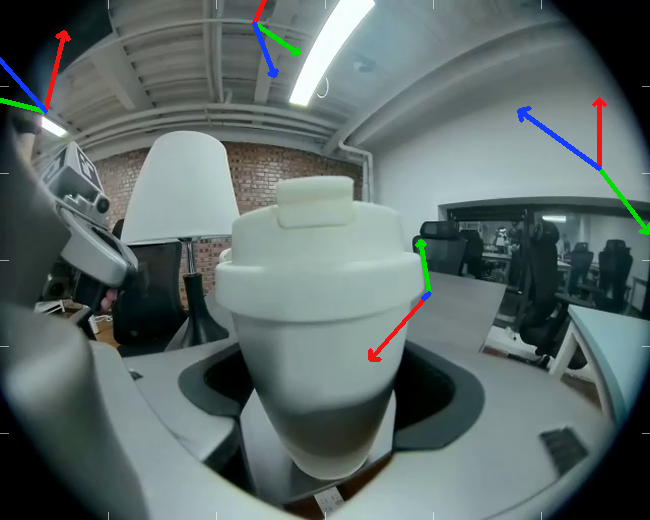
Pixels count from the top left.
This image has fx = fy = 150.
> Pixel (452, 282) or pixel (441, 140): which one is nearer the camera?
Pixel (452, 282)
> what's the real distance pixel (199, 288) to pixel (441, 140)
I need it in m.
2.29 metres
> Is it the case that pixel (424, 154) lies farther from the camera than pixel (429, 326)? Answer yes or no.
Yes
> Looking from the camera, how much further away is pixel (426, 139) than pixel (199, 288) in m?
1.14 metres
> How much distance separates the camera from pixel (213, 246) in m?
1.68 metres
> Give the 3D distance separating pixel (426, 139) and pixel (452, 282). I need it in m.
1.83 metres
